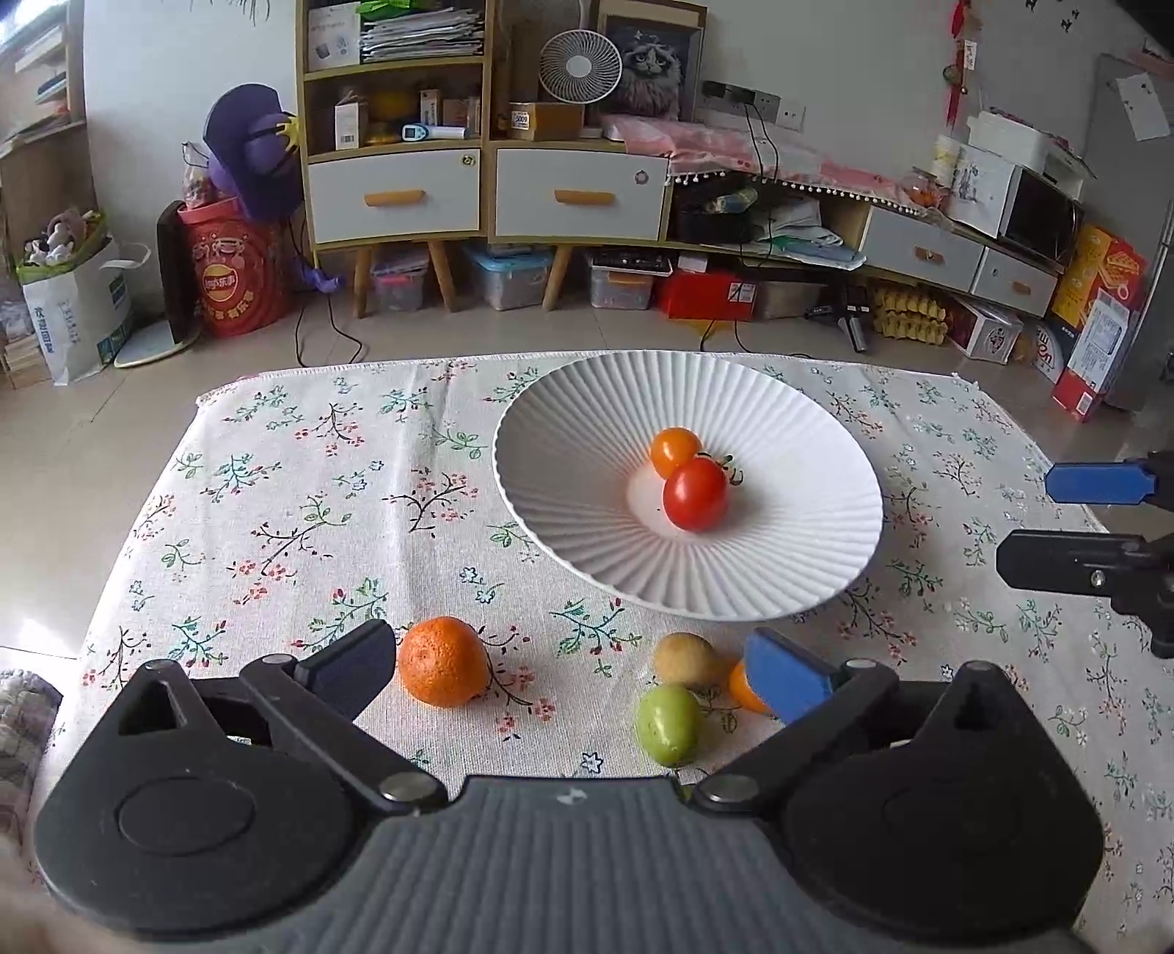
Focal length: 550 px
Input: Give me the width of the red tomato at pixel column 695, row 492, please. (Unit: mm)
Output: 32 mm
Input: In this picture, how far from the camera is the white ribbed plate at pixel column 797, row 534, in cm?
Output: 26.6 cm
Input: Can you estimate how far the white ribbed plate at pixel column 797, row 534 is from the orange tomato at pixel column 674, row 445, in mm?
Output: 83 mm
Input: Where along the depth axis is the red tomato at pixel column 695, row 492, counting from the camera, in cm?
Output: 26.7 cm
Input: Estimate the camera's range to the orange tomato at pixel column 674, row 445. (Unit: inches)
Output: 11.7 in
